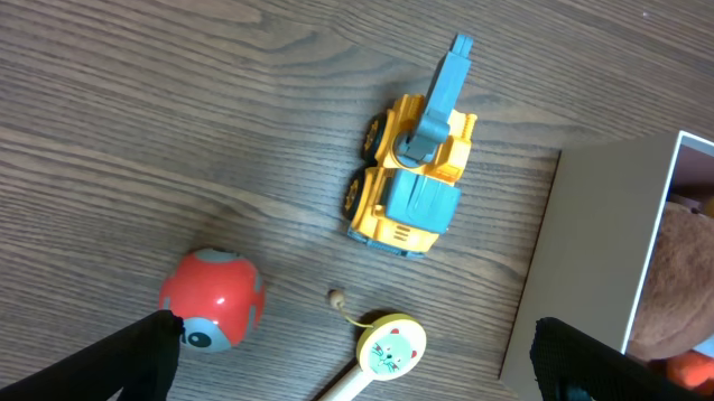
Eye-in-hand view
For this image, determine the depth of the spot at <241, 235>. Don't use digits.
Twenty-five centimetres
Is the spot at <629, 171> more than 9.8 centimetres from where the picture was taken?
Yes
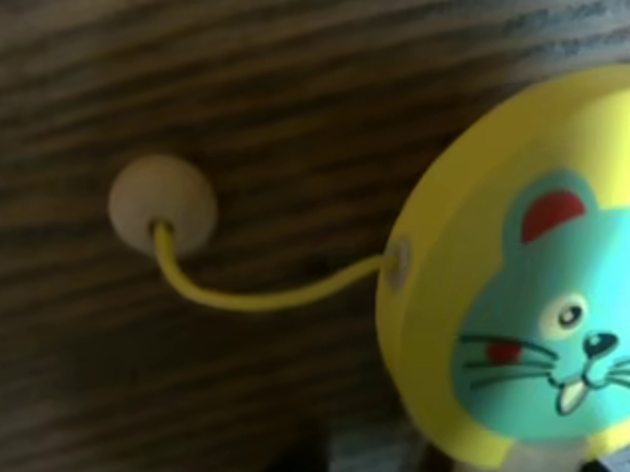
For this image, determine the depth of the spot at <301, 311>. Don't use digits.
Nine centimetres
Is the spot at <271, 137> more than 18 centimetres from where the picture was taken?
No
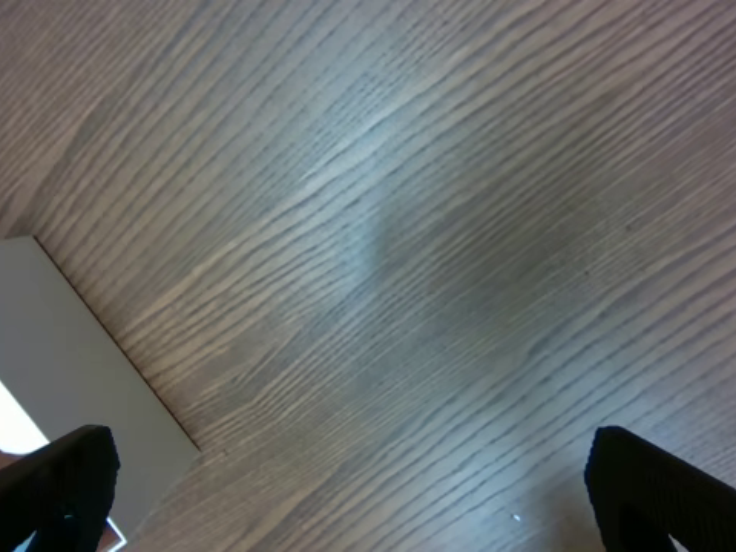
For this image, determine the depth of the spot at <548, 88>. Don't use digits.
Twenty-eight centimetres
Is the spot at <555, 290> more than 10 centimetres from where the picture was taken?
Yes
